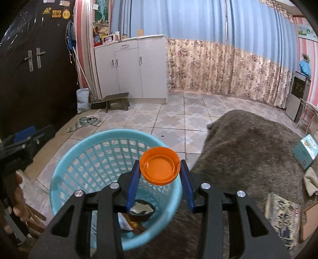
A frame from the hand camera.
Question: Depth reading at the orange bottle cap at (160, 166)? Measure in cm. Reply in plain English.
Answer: Estimated at 11.6 centimeters.

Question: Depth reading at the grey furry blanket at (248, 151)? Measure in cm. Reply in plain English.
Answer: Estimated at 20.3 centimeters.

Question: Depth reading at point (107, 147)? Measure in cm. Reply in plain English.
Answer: Estimated at 29.0 centimeters.

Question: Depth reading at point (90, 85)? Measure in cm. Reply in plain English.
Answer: Estimated at 152.3 centimeters.

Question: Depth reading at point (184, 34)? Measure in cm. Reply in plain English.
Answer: Estimated at 149.5 centimeters.

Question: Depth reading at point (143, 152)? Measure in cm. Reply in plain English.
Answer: Estimated at 28.9 centimeters.

